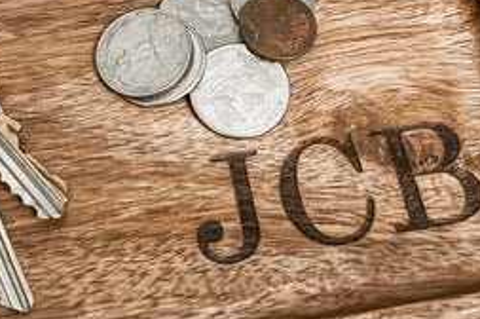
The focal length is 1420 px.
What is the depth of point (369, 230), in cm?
33.2
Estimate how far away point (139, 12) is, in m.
0.359
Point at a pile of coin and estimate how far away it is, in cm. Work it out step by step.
Position in the image: (215, 48)
Edges: (99, 75), (315, 25)
Apparent span = sqrt((315 - 99)**2 + (75 - 25)**2) = 222 px
Physical span ~ 5.5 cm
Depth = focal length * physical span / apparent span = 1420 * 5.5 / 222 = 35.2 cm
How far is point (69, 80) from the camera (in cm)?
35.3
